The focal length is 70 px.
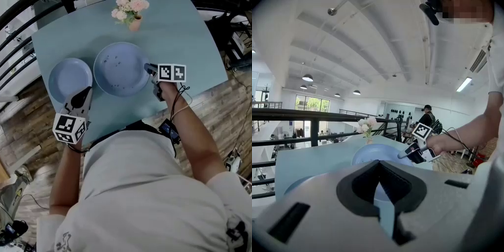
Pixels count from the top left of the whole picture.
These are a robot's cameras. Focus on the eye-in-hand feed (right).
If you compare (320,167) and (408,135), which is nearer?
(320,167)

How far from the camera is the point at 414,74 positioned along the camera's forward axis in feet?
10.94

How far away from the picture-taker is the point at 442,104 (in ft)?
10.63

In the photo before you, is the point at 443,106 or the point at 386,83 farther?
the point at 386,83

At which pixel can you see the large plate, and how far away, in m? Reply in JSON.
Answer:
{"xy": [376, 151], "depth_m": 0.339}

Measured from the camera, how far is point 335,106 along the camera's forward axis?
585.0 centimetres

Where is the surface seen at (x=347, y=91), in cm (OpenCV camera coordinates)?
(-284.9, -321.7, 631.1)

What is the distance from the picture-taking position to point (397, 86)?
4.39m

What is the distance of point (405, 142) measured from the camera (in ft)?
6.44

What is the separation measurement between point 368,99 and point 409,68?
348.4 cm

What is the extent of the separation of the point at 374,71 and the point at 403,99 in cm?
247.4

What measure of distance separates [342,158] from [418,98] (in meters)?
4.67

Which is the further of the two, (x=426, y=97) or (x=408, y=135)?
(x=426, y=97)

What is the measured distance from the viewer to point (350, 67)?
3.56 metres

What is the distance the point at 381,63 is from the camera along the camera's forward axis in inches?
122.53

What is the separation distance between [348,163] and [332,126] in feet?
22.57

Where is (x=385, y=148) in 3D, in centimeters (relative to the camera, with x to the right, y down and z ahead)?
(3.6, 11.2, 36.2)

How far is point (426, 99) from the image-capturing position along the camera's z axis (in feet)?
12.06
